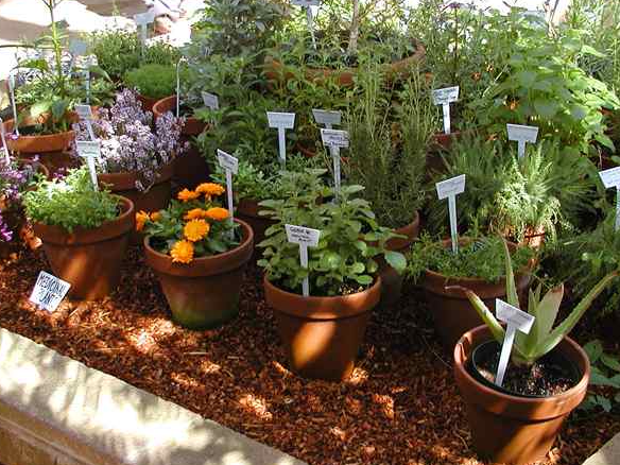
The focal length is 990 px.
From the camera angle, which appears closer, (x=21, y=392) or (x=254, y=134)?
(x=21, y=392)

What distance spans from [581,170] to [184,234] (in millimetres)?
1421

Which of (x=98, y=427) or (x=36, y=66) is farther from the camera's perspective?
(x=36, y=66)

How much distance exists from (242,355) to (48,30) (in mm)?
3942

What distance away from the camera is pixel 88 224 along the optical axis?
3.29 meters

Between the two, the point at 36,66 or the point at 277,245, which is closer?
the point at 277,245

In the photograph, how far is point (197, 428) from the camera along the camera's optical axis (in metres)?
2.52

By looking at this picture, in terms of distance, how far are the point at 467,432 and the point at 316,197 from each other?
0.88 meters

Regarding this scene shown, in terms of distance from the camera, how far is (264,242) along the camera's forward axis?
2940mm

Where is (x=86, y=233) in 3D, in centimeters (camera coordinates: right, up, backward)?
(-74, 0, -329)

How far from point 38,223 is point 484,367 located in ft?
5.17

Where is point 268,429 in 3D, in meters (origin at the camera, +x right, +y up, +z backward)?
(-0.12, -0.54, -2.76)

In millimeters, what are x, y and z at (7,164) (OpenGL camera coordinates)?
(-1117, 254, -3674)

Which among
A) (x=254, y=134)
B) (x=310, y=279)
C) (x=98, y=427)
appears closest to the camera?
(x=98, y=427)

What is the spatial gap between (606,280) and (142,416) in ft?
4.11

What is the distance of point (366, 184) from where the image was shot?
3332 mm

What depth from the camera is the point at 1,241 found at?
3.65 metres

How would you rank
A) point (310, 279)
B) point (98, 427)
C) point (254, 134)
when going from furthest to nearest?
1. point (254, 134)
2. point (310, 279)
3. point (98, 427)

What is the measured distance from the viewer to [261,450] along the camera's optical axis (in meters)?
2.44

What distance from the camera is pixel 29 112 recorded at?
4141 millimetres

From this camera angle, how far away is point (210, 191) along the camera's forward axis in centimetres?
325

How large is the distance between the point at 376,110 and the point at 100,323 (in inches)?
55.5

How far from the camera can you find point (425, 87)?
385cm
